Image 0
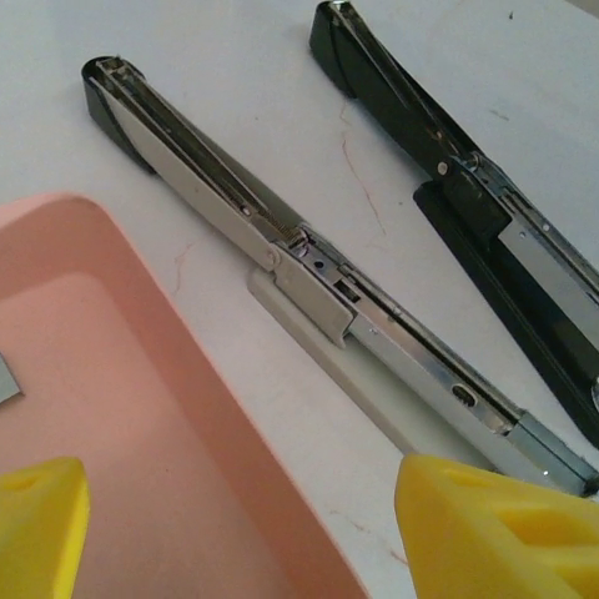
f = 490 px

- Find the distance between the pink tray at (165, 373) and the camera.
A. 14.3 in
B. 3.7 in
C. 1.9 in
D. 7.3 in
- D. 7.3 in
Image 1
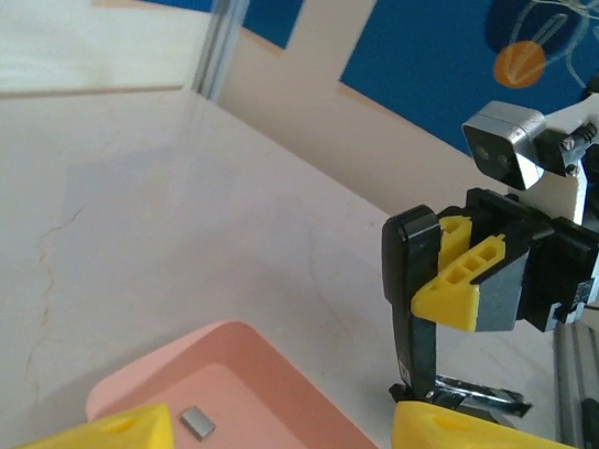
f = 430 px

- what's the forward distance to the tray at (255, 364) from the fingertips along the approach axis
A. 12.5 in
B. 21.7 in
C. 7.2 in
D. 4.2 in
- C. 7.2 in
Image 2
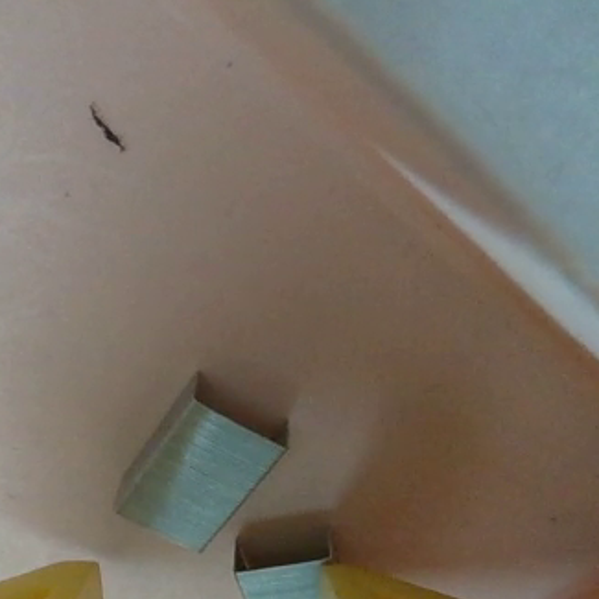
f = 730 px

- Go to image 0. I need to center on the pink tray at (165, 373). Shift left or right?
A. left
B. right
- A. left
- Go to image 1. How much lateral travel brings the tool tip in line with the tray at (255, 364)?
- Left 0.7 in
